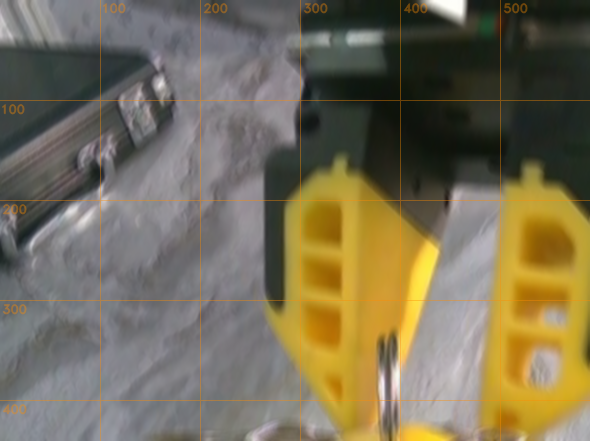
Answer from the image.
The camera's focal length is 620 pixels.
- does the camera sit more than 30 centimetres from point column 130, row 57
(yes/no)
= Yes.
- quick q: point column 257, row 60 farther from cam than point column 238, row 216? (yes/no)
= Yes.
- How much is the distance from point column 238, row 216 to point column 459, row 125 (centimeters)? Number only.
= 31.1
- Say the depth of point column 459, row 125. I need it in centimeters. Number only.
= 14.6
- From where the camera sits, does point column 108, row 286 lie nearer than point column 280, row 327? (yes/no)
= No.
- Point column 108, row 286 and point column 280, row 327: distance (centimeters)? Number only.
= 29.1
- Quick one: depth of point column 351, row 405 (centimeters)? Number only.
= 13.6
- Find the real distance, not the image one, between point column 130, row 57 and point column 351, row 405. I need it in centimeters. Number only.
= 46.3
